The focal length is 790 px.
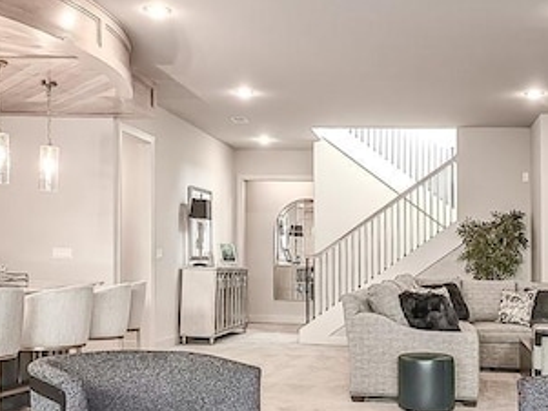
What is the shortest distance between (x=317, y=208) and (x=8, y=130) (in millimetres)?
4298

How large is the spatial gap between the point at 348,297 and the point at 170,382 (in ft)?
11.5

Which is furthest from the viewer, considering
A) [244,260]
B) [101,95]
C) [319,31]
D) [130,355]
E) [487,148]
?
[244,260]

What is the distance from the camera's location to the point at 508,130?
9888 mm

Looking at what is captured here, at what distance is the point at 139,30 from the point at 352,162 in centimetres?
548

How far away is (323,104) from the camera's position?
28.3ft

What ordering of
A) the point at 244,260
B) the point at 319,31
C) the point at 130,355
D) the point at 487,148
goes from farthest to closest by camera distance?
1. the point at 244,260
2. the point at 487,148
3. the point at 319,31
4. the point at 130,355

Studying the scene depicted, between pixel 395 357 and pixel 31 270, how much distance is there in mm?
4220

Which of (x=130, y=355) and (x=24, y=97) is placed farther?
(x=24, y=97)

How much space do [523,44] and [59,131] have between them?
4709 mm

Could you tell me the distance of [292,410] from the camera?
5639mm

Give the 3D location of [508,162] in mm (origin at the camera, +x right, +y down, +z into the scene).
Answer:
(2898, -515, 9847)

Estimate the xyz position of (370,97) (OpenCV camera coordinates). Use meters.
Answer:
(0.98, -1.08, 8.19)

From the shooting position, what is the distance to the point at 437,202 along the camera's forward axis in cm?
1056

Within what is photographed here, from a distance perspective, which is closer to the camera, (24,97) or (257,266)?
(24,97)

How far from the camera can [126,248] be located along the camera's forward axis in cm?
944

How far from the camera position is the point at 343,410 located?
5.66m

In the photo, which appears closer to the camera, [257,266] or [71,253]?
[71,253]

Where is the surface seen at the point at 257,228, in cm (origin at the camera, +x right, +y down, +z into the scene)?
(-28, 40, 1351)

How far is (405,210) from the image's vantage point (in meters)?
10.6

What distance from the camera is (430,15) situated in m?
5.49

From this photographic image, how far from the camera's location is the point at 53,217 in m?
8.32

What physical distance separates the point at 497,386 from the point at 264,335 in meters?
4.79
